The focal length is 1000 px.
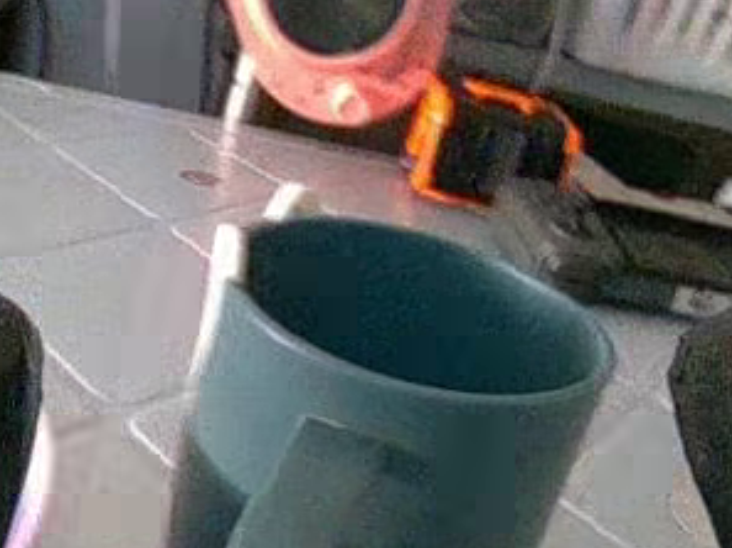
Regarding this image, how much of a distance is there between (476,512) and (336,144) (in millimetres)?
472

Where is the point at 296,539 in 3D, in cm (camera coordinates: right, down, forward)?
(-1.1, 4.2, 15.7)

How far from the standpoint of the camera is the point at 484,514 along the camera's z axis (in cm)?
18.4

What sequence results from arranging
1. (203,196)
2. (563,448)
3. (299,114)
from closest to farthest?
(563,448)
(203,196)
(299,114)

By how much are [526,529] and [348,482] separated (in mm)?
48

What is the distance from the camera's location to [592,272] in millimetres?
473

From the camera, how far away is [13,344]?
0.286 ft

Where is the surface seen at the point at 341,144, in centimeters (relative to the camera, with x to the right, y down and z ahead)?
(-1.7, -8.2, 63.7)

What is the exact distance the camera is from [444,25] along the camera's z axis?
1.942 ft

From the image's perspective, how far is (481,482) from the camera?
178 millimetres

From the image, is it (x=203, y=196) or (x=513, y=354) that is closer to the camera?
(x=513, y=354)

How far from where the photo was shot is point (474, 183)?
56.7 cm

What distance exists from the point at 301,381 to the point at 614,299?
34.5 centimetres

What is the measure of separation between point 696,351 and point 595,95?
57.9cm

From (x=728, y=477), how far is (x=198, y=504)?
4.79 inches

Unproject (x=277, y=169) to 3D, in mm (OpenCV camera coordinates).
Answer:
(-52, -59, 562)

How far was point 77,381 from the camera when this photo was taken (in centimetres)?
30.7

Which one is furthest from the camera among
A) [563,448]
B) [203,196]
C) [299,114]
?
[299,114]

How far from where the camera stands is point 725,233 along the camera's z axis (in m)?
0.55

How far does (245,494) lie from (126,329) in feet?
0.59

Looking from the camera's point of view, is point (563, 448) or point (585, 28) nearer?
point (563, 448)

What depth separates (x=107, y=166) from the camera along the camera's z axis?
1.631 feet

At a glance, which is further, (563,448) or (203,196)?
(203,196)
